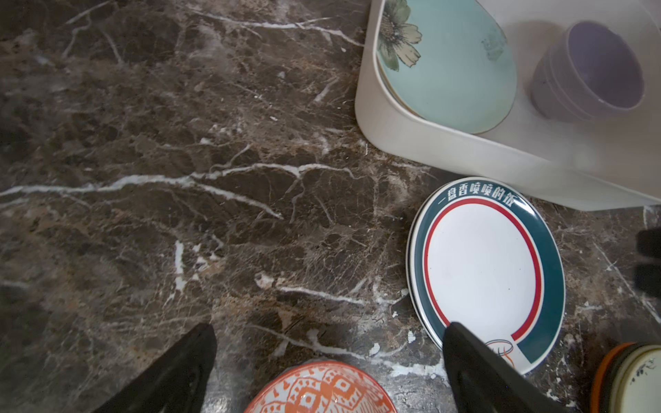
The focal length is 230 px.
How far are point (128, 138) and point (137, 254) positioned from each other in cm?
9.8

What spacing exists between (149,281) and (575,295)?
17.97 inches

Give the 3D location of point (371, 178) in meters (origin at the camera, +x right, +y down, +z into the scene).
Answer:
(0.047, -0.028, 0.251)

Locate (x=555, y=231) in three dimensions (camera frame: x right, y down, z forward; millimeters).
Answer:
(288, 30, 292)

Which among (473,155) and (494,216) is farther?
(494,216)

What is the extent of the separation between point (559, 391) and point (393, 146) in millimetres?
306

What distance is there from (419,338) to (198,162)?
0.27m

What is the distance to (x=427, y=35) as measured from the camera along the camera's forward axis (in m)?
0.29

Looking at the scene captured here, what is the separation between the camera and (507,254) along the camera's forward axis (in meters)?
0.26

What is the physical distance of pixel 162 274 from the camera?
0.635 ft

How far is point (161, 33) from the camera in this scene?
0.23 m

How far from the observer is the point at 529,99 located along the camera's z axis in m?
0.32

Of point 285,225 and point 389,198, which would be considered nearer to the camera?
point 285,225

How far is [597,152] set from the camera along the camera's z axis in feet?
1.08

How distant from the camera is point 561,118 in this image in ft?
0.97

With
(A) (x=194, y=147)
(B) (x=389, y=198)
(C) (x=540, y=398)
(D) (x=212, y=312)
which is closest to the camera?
(C) (x=540, y=398)

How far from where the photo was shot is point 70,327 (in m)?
0.17
